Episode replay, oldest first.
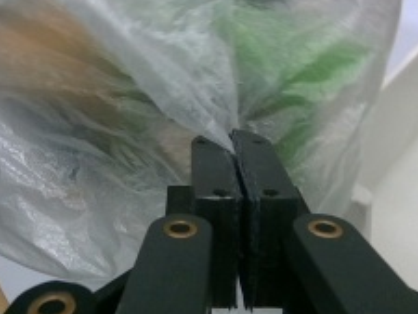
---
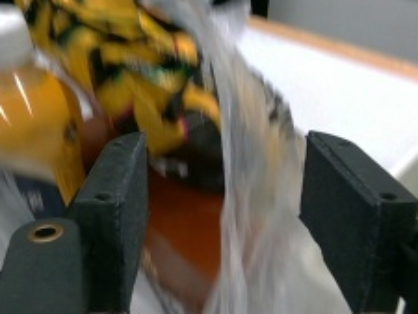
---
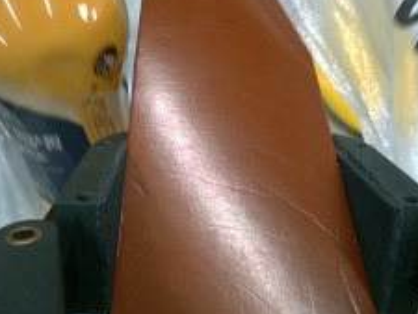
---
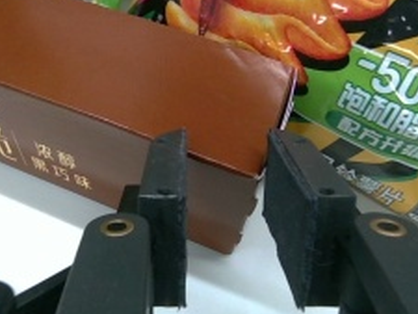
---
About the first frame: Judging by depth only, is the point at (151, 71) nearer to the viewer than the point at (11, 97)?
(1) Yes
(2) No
1
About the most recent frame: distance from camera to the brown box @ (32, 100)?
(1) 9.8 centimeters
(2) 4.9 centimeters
1
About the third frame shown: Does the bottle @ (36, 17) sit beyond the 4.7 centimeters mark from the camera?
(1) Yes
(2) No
1
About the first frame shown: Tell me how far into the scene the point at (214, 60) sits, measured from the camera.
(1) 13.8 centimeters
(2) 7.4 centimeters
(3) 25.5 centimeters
1
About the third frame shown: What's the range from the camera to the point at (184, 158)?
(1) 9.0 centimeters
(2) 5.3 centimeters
1
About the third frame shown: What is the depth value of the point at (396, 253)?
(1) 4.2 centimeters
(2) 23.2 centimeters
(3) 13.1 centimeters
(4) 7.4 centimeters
4
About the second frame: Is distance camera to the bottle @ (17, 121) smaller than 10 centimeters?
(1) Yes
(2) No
2
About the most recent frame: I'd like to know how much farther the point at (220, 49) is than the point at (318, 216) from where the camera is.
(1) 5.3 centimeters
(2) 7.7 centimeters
1
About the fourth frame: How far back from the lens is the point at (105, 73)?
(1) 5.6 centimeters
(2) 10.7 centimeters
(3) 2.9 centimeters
2
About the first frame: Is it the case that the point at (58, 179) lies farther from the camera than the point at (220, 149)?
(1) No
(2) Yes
2
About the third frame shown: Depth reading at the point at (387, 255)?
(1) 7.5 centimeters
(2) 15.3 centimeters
1
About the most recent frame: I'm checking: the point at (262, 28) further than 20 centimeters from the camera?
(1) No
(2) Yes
1
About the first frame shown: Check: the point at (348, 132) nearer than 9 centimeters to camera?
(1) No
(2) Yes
1
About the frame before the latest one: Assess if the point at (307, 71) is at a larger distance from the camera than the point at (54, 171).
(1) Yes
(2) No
2
